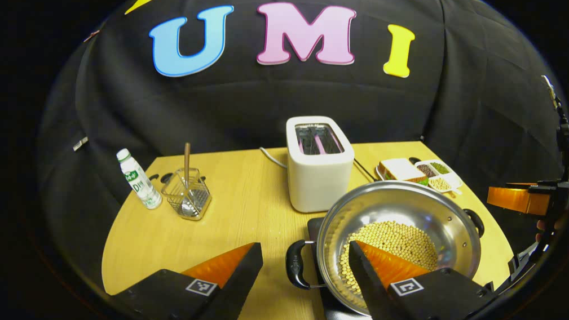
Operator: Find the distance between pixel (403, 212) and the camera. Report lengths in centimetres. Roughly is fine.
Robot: Its depth is about 27cm.
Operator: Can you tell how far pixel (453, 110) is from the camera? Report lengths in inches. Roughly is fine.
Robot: 24in or so.
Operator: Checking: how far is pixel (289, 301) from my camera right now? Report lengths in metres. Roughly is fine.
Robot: Approximately 0.22m.
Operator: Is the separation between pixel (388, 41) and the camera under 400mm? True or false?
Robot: False.
